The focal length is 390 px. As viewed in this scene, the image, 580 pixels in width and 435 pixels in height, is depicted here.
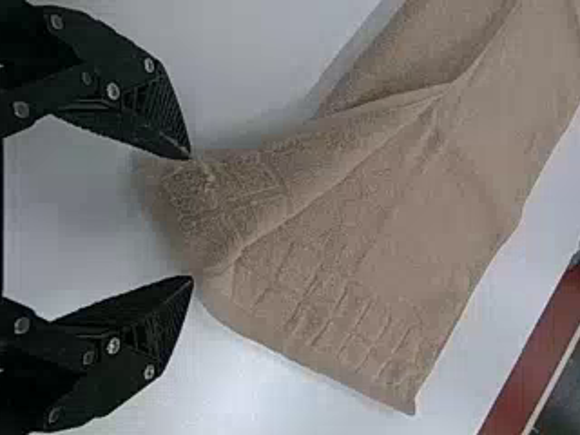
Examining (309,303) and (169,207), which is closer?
(169,207)

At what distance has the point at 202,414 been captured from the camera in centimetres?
26.3

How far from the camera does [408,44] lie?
0.281 metres

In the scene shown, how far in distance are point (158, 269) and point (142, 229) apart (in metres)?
0.026

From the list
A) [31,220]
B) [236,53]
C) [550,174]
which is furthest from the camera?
[550,174]

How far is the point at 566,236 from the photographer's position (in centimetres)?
45.0

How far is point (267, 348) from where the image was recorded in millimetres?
276

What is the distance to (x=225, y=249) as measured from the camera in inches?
9.28

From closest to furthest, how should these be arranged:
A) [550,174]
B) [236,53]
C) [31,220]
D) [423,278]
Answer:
[31,220] < [236,53] < [423,278] < [550,174]

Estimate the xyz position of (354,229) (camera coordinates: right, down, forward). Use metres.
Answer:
(0.047, 0.009, 0.283)

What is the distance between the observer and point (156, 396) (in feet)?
0.810

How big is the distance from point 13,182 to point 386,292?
0.244 metres

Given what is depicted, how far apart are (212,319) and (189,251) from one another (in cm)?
4.9

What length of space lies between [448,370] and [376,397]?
112mm

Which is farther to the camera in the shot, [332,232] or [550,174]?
[550,174]

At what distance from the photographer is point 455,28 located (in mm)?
296

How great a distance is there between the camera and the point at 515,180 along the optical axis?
1.173 feet

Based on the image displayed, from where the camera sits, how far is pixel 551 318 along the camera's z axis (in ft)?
7.272

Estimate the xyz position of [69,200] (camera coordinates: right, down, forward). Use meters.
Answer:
(-0.111, -0.009, 0.212)

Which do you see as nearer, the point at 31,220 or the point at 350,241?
the point at 31,220

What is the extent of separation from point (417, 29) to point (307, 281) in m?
0.202

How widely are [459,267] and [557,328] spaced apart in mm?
2556

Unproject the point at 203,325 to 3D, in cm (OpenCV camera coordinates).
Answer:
(-5.3, 6.7, 25.1)
